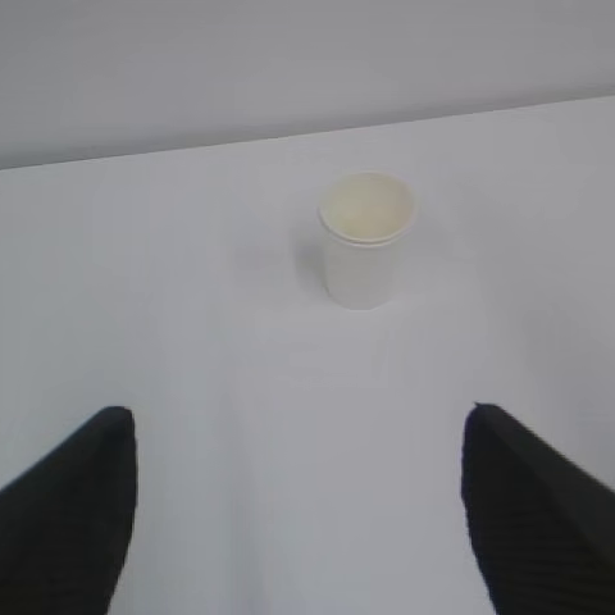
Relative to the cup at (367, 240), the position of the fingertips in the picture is lower.
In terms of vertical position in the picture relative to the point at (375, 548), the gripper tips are further up.
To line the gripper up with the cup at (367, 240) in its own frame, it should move 1.9 inches to the right and 1.9 inches down.
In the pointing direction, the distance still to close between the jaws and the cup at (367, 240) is 11.9 inches.
